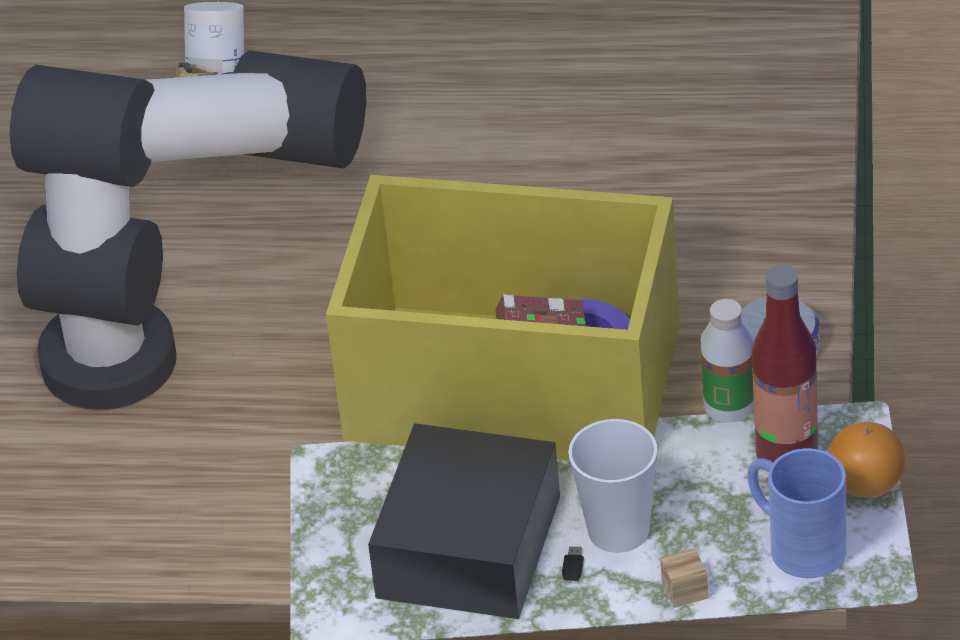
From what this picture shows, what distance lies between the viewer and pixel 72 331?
3905 millimetres

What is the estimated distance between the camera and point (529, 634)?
4.609m

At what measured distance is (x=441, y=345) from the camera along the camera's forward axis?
3.758m

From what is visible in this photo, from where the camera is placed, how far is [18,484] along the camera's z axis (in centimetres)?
386.7

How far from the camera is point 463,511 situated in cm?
369.0

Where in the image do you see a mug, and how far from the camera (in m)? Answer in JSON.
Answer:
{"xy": [804, 511], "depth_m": 3.638}

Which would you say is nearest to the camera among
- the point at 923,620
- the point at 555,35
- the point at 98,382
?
the point at 98,382

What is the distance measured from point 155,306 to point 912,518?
112.3cm

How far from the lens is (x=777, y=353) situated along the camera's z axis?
3699 millimetres

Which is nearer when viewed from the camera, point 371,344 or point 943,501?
point 371,344

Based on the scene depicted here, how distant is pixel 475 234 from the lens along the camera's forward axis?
3.910m

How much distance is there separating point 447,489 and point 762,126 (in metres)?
0.667

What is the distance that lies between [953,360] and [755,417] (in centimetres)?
115.1

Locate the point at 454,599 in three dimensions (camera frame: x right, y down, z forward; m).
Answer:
(-0.024, 0.259, 3.692)

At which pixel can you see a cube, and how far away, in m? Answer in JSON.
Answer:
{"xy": [684, 578], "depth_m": 3.665}

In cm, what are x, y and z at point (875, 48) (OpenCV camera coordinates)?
(52.9, -36.3, 532.4)

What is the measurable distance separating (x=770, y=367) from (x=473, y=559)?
333mm

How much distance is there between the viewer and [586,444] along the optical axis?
3719 millimetres

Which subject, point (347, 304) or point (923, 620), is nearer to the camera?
point (347, 304)
